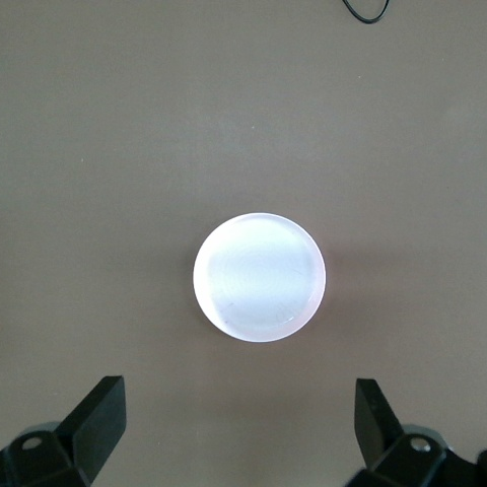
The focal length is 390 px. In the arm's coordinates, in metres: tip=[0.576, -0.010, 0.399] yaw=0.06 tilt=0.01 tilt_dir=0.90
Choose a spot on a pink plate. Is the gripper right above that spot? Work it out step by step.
Pink plate: at (260, 277)
Spot straight below the gripper: (257, 257)
Offset right in the picture ≈ 0.002 m
Offset up in the picture ≈ -0.028 m
Picture right, in the arm's axes = (cos(yaw), sin(yaw)) = (cos(0.06), sin(0.06)) = (0.998, 0.060)
Picture up, in the arm's axes = (-sin(yaw), cos(yaw)) = (-0.060, 0.998)
Move = offset right · picture right + offset up · picture up = 0.002 · (0.998, 0.060) + (-0.028) · (-0.060, 0.998) = (0.004, -0.028) m
Target = tip + move = (0.576, -0.010) + (0.004, -0.028) = (0.580, -0.038) m
Length of the move = √(0.004² + (-0.028)²) = 0.028 m
Lined up (within 0.02 m)? 0.028 ≥ 0.02, so no
